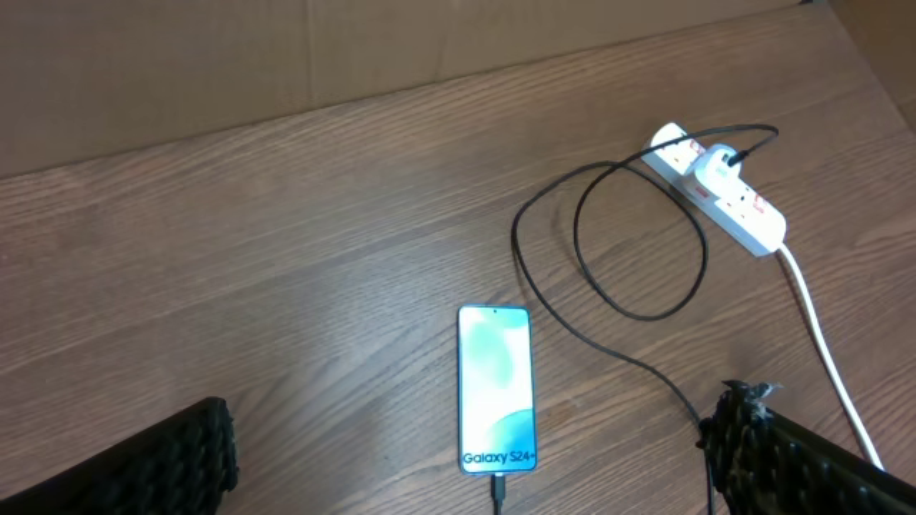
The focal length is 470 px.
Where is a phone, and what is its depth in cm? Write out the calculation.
Location: (497, 428)
Edges: (493, 307), (498, 471)
Size in pixels = sqrt((498 - 493)^2 + (471 - 307)^2) = 164 px
True size: about 15.6 cm
Depth = focal length * true size / size in pixels = 470 * 15.6 / 164 = 44.7 cm
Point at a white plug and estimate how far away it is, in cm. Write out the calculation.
Location: (702, 176)
Edges: (675, 144), (784, 237)
Size in pixels = sqrt((784 - 675)^2 + (237 - 144)^2) = 143 px
True size: about 18.0 cm
Depth = focal length * true size / size in pixels = 470 * 18.0 / 143 = 59.2 cm
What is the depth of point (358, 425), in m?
0.424
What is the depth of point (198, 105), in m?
0.427
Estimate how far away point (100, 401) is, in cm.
38.1
